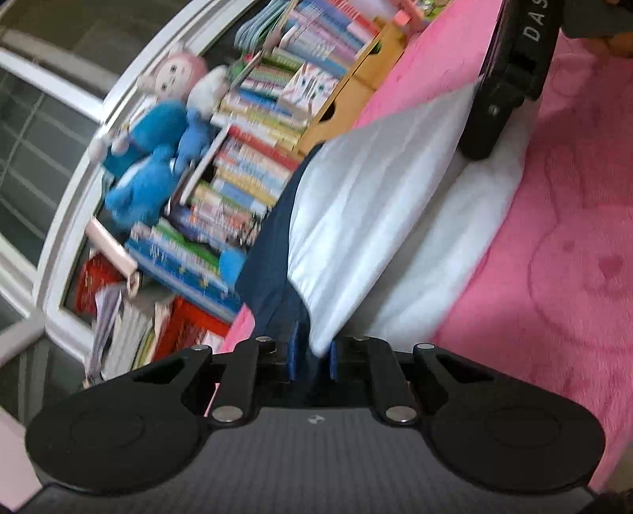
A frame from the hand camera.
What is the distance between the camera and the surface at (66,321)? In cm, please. 63.6 centimeters
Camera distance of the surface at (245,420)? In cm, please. 5.6 centimeters
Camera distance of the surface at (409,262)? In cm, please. 14.4 centimeters
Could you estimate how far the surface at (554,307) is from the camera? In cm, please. 8.2 centimeters
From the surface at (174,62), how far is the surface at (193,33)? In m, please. 0.187 meters
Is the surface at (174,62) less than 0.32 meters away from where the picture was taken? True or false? false
